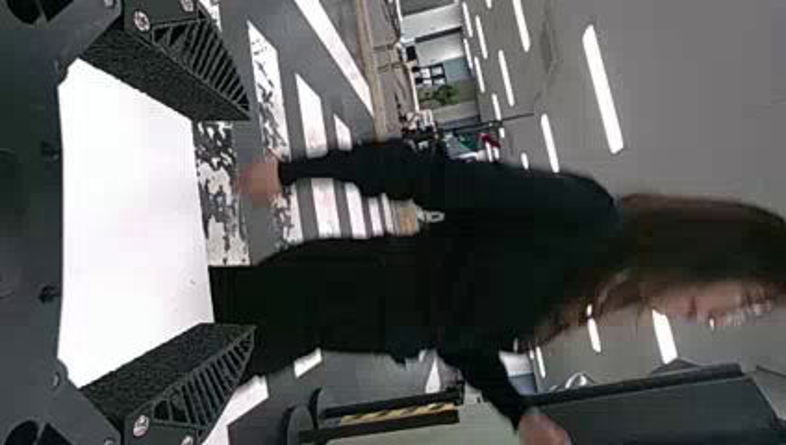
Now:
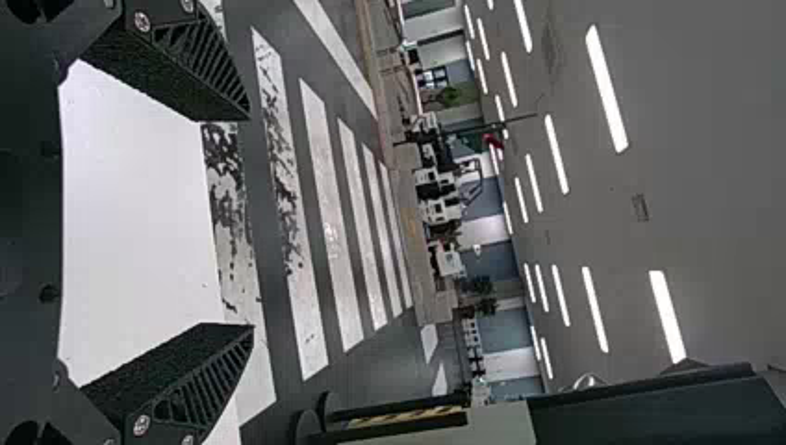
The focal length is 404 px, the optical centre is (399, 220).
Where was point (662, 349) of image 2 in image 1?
[654, 349]
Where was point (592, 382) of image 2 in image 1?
[584, 381]
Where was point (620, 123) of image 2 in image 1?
[615, 123]
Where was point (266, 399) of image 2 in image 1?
[257, 397]
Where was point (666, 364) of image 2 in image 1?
[657, 364]
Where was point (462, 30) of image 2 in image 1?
[460, 28]
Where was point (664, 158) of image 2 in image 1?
[659, 159]
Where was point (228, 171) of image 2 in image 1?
[223, 166]
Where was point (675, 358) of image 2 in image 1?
[666, 358]
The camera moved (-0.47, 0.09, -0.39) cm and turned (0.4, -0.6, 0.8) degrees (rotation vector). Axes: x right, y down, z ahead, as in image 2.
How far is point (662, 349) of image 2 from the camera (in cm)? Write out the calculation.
Same point in image 1: (654, 349)
Lens distortion: small
Corrected for the turn = (654, 349) rotated by (-0.4, 0.6, -0.8) degrees = (662, 349)
Parallax in x = 662 − 662 = 0 px, too small to triangulate
Depth ≈ 390.3 cm
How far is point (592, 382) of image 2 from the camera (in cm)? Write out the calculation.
Same point in image 1: (584, 381)
Lens distortion: small
Corrected for the turn = (584, 381) rotated by (-0.4, 0.6, -0.8) degrees = (592, 382)
Parallax in x = 592 − 592 = 0 px, too small to triangulate
Depth ≈ 153.4 cm
